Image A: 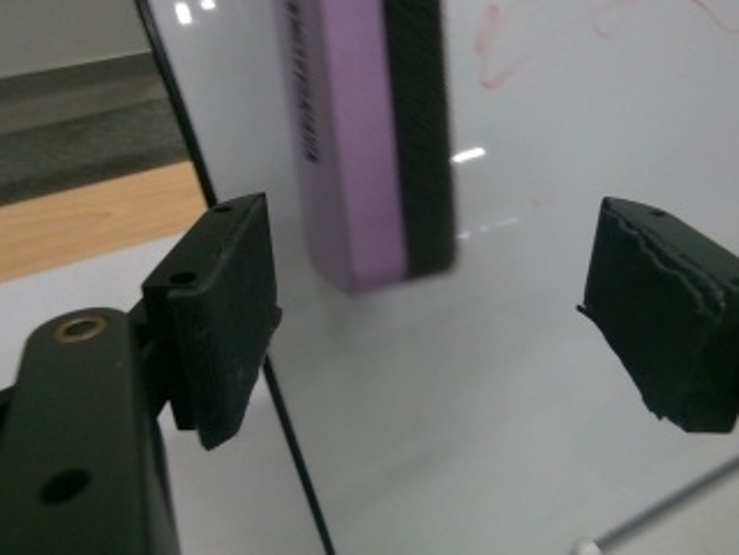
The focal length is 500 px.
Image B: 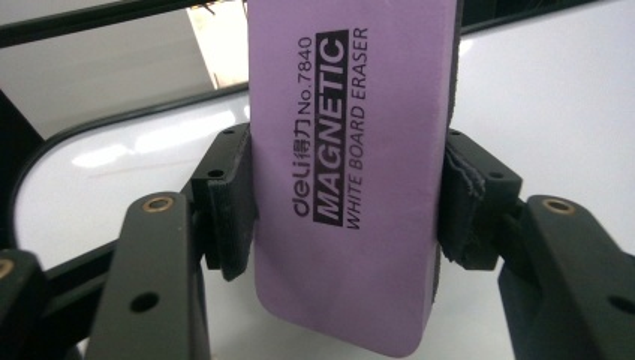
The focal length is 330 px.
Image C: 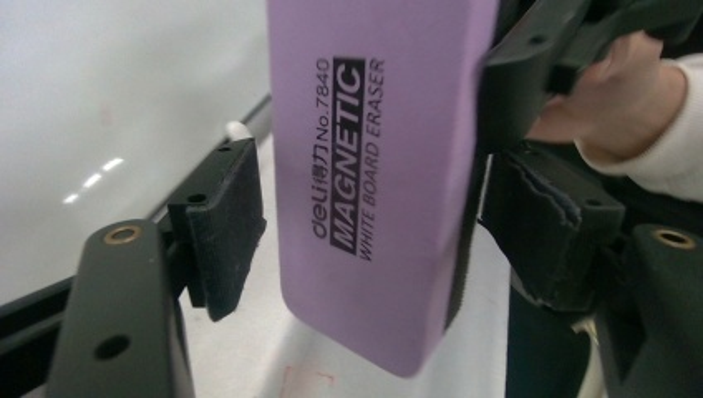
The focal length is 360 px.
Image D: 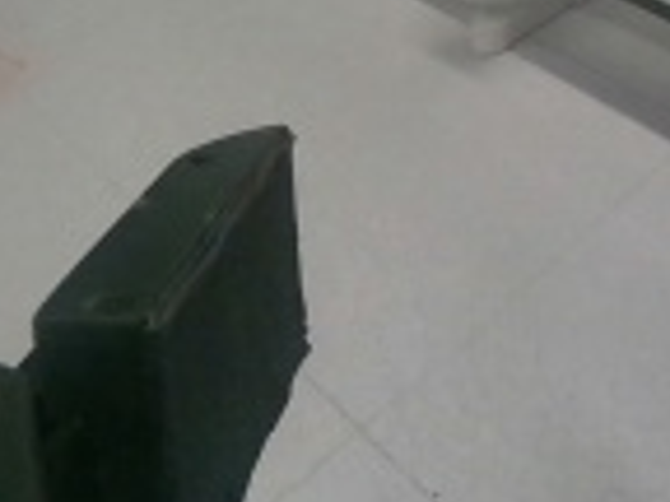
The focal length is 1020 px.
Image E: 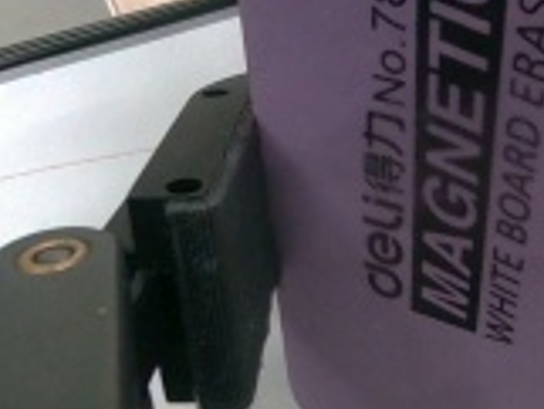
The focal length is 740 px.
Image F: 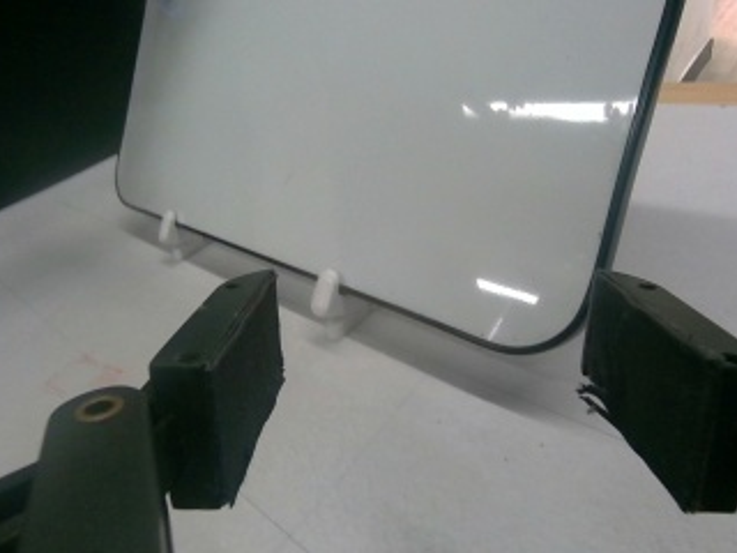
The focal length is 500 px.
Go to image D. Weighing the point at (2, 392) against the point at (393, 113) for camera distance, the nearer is the point at (2, 392).
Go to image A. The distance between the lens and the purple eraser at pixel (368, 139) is 4.3 inches.
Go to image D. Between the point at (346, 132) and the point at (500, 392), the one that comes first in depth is the point at (500, 392).
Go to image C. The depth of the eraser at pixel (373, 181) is 3.5 inches.
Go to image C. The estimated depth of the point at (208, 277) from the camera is 3.1 inches.
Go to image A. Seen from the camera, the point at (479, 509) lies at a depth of 8.1 inches.
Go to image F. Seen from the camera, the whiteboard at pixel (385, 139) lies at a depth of 9.2 inches.
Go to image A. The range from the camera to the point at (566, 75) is 6.9 inches.
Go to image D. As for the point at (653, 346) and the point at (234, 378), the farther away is the point at (653, 346).
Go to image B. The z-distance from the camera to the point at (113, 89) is 53.7 inches.
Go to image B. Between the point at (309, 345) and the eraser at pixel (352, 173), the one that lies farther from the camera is the point at (309, 345).
